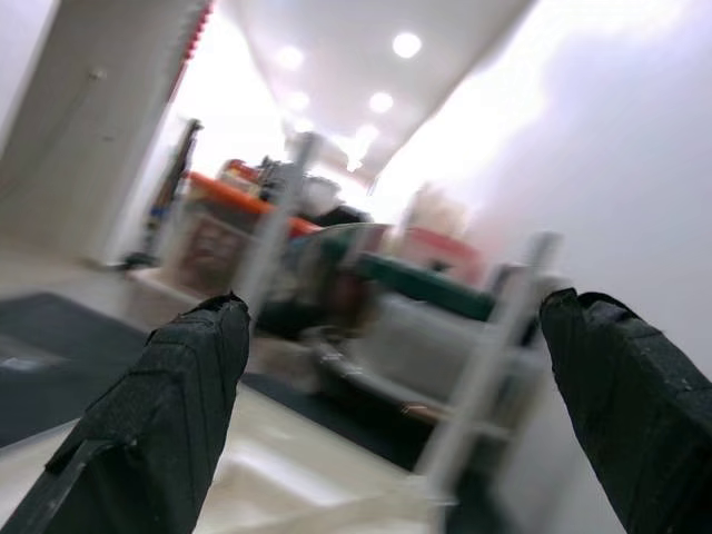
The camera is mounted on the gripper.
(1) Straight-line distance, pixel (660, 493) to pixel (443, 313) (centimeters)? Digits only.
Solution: 80.1
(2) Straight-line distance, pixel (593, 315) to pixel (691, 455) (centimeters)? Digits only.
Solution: 2.8
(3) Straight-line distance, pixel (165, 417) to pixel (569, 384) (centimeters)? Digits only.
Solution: 7.4
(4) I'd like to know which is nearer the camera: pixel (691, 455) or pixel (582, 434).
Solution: pixel (691, 455)
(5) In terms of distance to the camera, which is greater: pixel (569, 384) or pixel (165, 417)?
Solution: pixel (569, 384)
